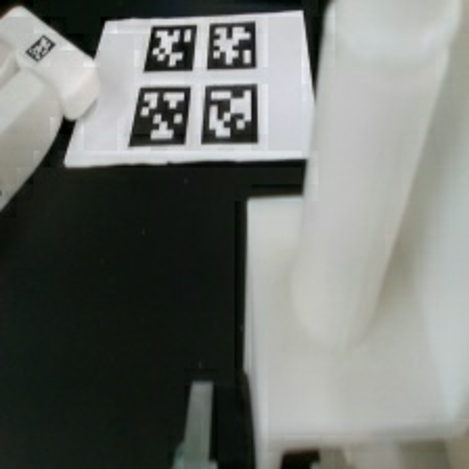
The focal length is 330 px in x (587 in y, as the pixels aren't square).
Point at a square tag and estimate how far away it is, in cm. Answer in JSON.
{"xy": [160, 118], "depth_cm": 28.5}
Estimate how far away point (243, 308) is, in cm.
21.0
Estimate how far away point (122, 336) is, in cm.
20.7
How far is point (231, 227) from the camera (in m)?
0.236
